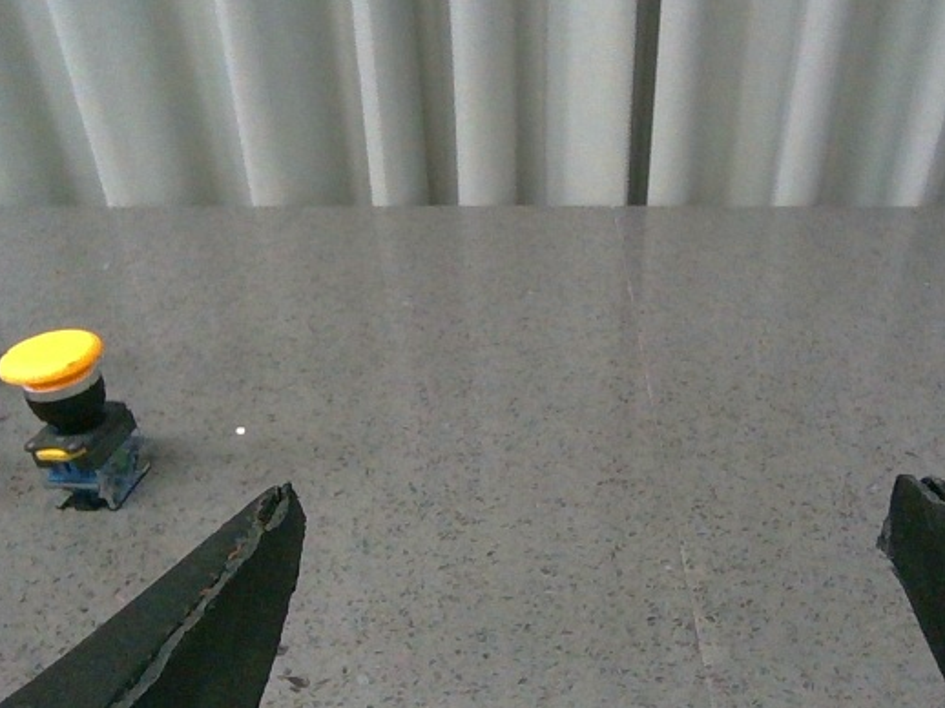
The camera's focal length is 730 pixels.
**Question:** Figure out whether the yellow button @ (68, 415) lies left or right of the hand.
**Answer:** left

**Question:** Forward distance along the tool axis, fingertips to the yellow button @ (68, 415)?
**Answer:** 17.5 centimetres

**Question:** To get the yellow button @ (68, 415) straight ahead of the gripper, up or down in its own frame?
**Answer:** down

